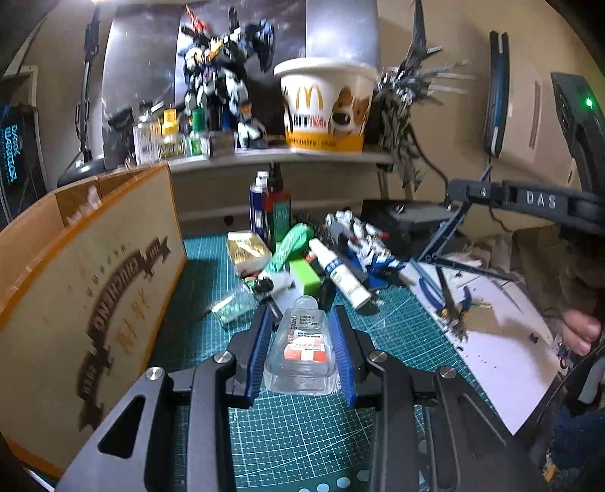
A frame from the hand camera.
Relative to the camera, the surface at column 465, row 84 sits at a depth of 44.9 cm.
From the viewpoint of this photo, the surface at column 460, row 246 is 35.2 cm away.
Measured from the camera, the closer of the surface at column 287, row 231 and the surface at column 456, row 315 is the surface at column 456, row 315.
